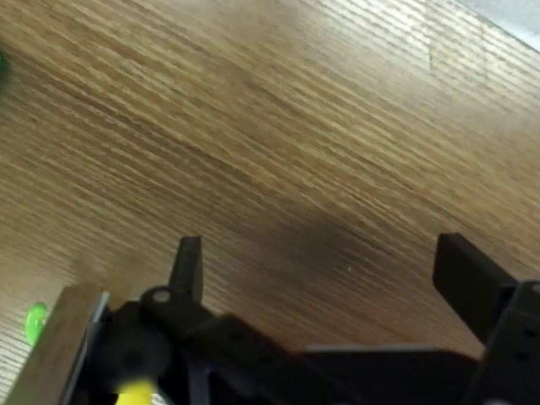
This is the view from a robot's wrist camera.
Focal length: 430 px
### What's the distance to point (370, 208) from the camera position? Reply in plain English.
0.210m, roughly.

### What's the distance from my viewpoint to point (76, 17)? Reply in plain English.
Its depth is about 0.183m.

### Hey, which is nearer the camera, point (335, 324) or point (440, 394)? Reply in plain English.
Point (440, 394) is the nearer one.

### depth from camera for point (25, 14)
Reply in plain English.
Depth: 0.182m.

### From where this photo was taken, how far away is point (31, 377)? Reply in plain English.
Approximately 0.083m.

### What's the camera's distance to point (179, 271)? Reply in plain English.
Approximately 0.127m.

